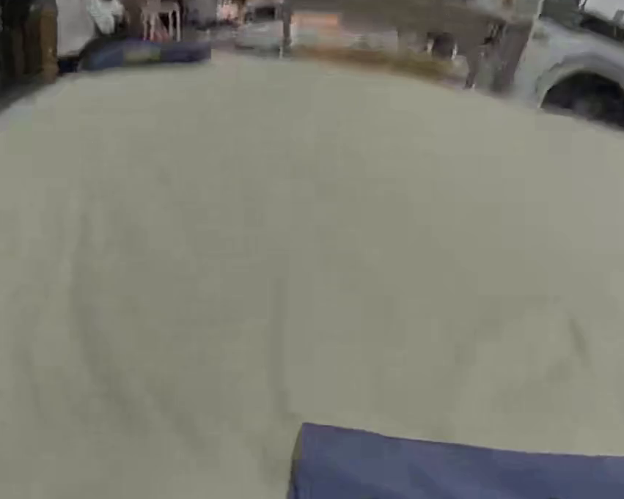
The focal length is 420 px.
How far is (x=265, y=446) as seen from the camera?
19.7 centimetres

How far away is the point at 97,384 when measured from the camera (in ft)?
0.743

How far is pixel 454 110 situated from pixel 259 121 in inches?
13.58

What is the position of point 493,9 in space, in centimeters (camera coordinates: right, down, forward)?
(53.3, -84.4, 120.0)

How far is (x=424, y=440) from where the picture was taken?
194mm

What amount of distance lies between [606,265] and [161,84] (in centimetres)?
71.0

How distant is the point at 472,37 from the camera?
1361 millimetres

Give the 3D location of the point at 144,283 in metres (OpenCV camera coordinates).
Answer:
(-0.121, 0.020, 0.293)

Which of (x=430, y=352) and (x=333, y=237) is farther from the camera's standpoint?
(x=333, y=237)

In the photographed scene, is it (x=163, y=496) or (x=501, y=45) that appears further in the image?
(x=501, y=45)

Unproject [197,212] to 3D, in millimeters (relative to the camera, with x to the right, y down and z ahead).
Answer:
(-100, -33, 361)

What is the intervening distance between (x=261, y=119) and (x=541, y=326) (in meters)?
0.430

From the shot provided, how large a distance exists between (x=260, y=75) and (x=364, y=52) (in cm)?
115.4

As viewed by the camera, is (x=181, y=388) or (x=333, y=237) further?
(x=333, y=237)

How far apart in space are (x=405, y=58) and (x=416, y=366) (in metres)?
1.730

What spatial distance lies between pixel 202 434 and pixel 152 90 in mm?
606

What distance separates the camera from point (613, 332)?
0.256 meters

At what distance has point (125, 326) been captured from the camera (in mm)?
261

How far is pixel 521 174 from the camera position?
0.478 metres

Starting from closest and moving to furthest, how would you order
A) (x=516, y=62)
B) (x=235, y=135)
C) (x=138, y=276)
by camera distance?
(x=138, y=276), (x=235, y=135), (x=516, y=62)

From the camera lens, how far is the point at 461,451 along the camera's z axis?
0.617 feet

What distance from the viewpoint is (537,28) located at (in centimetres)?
110.7

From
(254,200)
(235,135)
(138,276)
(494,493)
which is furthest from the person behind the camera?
(235,135)
